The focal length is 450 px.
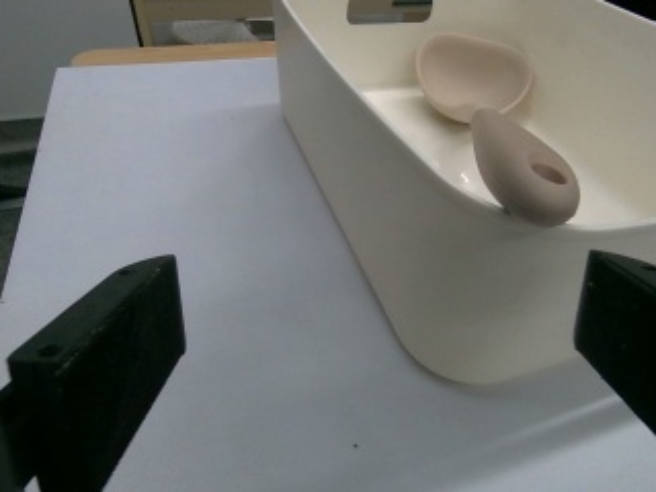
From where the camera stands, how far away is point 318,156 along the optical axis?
246 millimetres

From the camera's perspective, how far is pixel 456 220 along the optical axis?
4.94 inches

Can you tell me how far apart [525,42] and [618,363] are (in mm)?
316

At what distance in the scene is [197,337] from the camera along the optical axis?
0.633ft

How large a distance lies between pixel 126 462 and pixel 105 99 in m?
0.273

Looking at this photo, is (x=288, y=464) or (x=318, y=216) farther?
(x=318, y=216)

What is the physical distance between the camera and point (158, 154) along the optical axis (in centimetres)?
28.6

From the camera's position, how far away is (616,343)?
8.6cm

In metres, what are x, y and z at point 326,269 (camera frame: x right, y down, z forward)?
(0.000, 0.012, 0.225)

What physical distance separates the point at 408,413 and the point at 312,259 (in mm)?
90

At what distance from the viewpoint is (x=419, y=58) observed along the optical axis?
0.334m

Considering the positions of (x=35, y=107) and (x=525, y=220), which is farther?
(x=35, y=107)

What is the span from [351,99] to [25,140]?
1.528 metres

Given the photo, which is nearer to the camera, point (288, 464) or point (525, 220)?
point (525, 220)

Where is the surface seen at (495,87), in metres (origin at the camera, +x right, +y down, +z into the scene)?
(0.126, -0.120, 0.334)

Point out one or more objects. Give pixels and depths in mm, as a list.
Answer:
- bin (390, 236): 170 mm

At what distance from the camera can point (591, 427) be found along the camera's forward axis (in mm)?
172

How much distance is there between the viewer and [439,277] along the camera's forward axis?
0.146m
